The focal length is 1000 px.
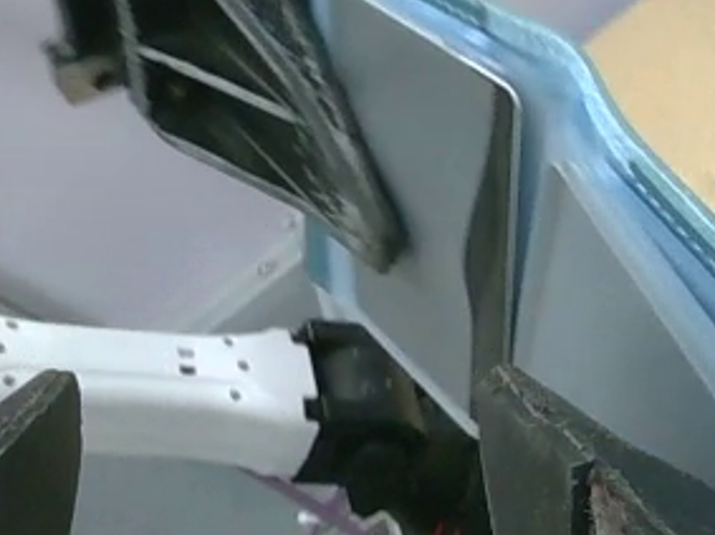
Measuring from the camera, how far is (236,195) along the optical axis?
31.32 inches

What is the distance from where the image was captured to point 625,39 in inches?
27.91

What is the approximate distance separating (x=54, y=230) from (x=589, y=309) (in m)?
0.68

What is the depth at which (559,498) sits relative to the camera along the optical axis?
0.347 feet

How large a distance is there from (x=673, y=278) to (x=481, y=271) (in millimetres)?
56

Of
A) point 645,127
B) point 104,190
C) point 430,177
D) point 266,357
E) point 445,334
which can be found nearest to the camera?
point 430,177

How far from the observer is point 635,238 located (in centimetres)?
13.3

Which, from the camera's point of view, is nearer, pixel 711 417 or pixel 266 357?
pixel 711 417

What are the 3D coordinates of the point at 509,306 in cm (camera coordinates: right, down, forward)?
(2.6, 0.7, 17.6)

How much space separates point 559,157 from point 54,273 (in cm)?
70.9

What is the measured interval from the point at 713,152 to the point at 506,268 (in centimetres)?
49.0

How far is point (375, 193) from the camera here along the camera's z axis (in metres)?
0.20

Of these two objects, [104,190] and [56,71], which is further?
[104,190]

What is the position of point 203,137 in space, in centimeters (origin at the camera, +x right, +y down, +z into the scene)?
(-3.7, -3.1, 23.4)

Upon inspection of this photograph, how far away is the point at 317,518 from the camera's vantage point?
66.6cm

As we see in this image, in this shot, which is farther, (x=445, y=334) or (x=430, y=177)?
(x=445, y=334)

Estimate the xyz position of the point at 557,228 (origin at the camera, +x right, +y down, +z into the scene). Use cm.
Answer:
(3.0, -0.6, 15.2)

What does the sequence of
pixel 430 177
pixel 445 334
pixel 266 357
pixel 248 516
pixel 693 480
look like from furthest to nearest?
pixel 248 516, pixel 266 357, pixel 445 334, pixel 430 177, pixel 693 480

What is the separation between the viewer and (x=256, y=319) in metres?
0.81

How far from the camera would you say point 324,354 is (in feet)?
1.73

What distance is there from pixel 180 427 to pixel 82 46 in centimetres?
28.1

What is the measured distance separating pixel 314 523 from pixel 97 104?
0.33 meters

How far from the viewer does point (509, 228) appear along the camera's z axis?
0.546 feet
